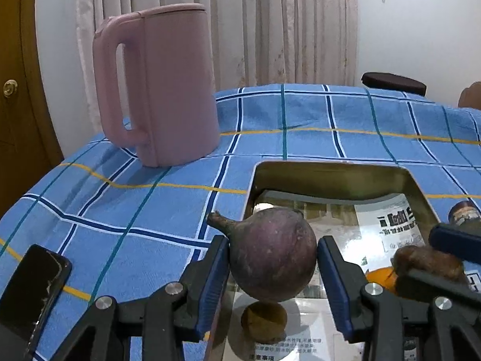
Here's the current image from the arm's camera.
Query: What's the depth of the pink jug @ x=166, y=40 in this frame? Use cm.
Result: 23.9 centimeters from the camera.
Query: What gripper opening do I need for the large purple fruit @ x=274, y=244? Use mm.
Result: About 41 millimeters, judging by the image.
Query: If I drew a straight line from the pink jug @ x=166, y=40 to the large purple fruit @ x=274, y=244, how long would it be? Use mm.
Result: It's about 269 millimeters.
